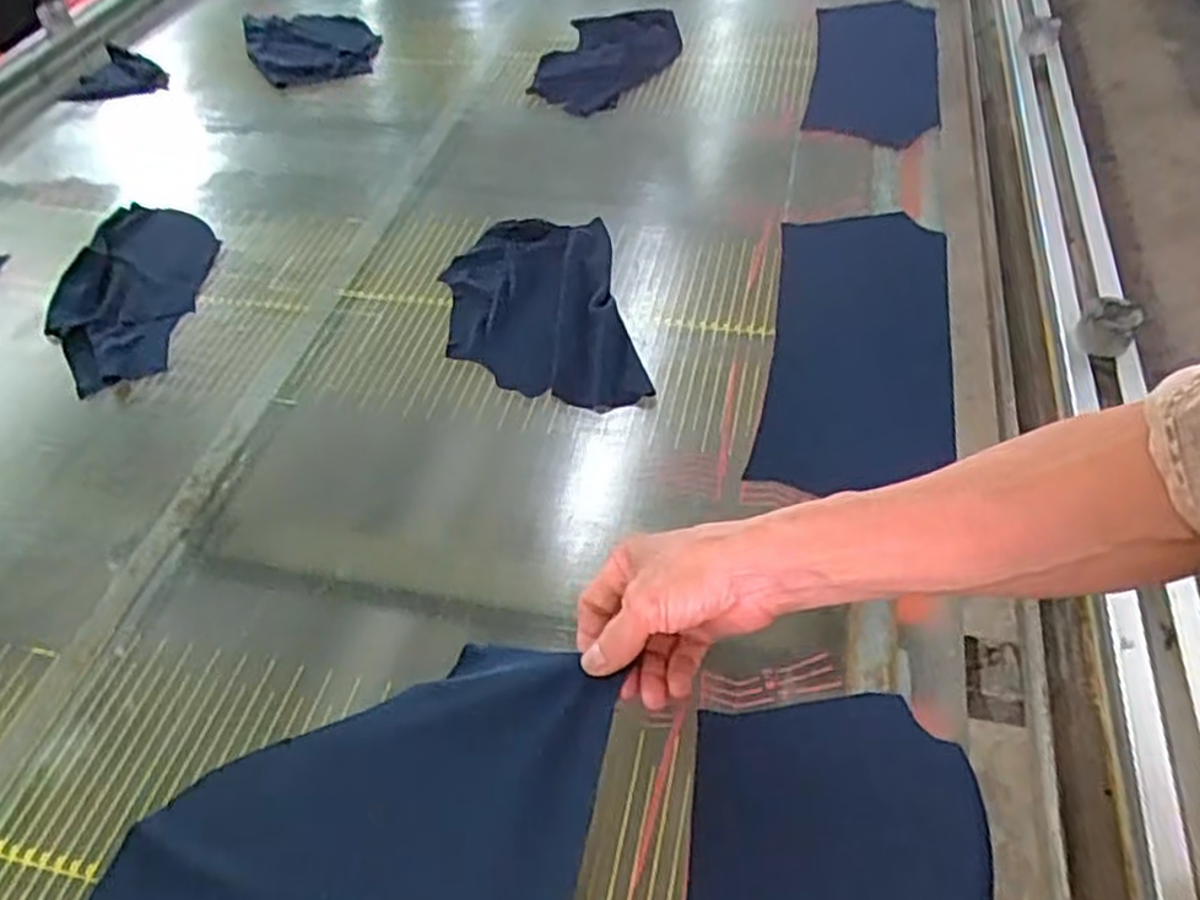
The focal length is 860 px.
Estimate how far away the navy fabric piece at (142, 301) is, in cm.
81.8
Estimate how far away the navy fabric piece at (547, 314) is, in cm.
76.9
